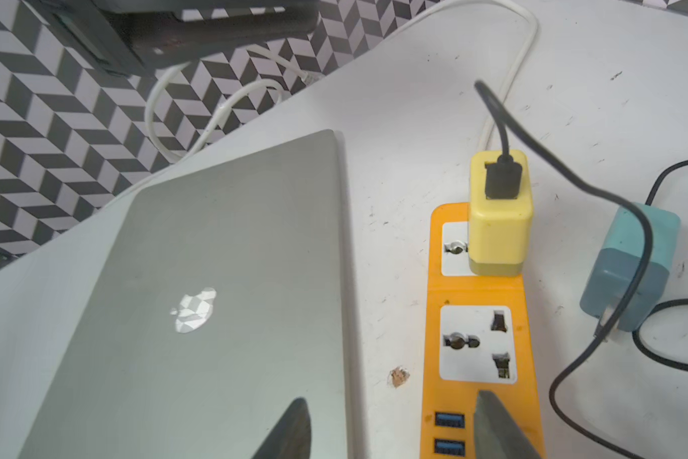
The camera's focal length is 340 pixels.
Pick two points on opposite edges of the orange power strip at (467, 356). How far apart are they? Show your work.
Actual size: about 4.5 cm
Edge pixels: (425, 355), (533, 359)
Size in the image = sqrt((533 - 425)^2 + (359 - 355)^2) = 108 px
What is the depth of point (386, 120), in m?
0.33
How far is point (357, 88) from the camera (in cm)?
38.3
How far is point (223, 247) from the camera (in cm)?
26.9
